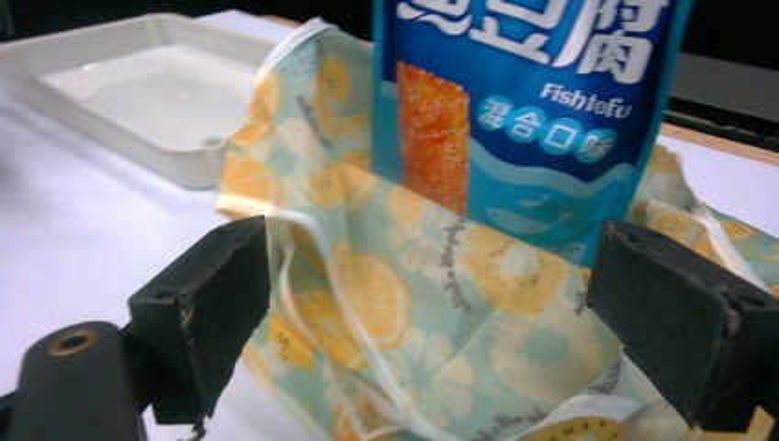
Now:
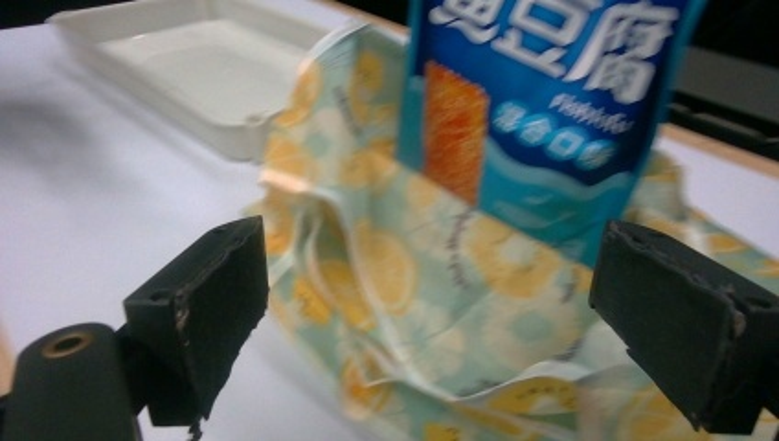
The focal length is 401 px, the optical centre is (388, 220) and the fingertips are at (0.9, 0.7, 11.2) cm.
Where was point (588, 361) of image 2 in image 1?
[632, 391]
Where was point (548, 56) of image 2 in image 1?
[533, 41]
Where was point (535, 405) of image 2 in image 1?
out of view
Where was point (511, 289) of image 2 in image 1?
[518, 305]
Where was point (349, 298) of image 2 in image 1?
[335, 333]
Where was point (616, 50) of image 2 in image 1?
[606, 29]
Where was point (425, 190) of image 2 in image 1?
[409, 202]
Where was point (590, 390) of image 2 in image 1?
[638, 424]
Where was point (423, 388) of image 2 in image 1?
[433, 437]
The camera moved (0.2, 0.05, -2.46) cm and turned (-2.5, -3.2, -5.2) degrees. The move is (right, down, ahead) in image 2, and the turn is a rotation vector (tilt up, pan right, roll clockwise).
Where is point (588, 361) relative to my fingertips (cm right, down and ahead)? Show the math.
Same point in image 1: (632, 391)
Lens distortion: small
Corrected for the turn = (632, 391) rotated by (2.5, 3.2, 5.2) degrees = (642, 399)
Shift in x = 642 - 588 = 54 px
Pixels from centre = 642 - 388 = 254 px
Depth = (focal length * move right - pixels from centre * move ahead) / shift = (401 * 0.2 - 254 * (-2.46)) / 54 = (80.2 - (-624.84)) / 54 = 705.04 / 54 = 13.1 cm
Right of the camera = (x - centre x) * depth / focal length = (588 - 388) * 13.1 / 401 = 6.5 cm
Down from the camera = (y - centre y) * depth / focal length = (361 - 220) * 13.1 / 401 = 4.6 cm
Offset = (right, down, depth) - fingertips = (6.5, 4.6, 13.1) - (0.9, 0.7, 11.2) = (5.6, 3.9, 1.9) cm
Between the fingers? no
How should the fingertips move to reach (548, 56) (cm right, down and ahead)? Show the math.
Same point in image 1: (533, 41)
Lens distortion: small
Corrected for the turn = (533, 41) rotated by (2.5, 3.2, 5.2) degrees = (579, 31)
Shift in x = 579 - 548 = 31 px
Pixels from centre = 579 - 388 = 191 px
Depth = (focal length * move right - pixels from centre * move ahead) / shift = (401 * 0.2 - 191 * (-2.46)) / 31 = (80.2 - (-469.86)) / 31 = 550.06 / 31 = 17.7 cm
Right of the camera = (x - centre x) * depth / focal length = (548 - 388) * 17.7 / 401 = 7.1 cm
Down from the camera = (y - centre y) * depth / focal length = (56 - 220) * 17.7 / 401 = -7.2 cm
Offset = (right, down, depth) - fingertips = (7.1, -7.2, 17.7) - (0.9, 0.7, 11.2) = (6.2, -7.9, 6.5) cm
Between the fingers? no
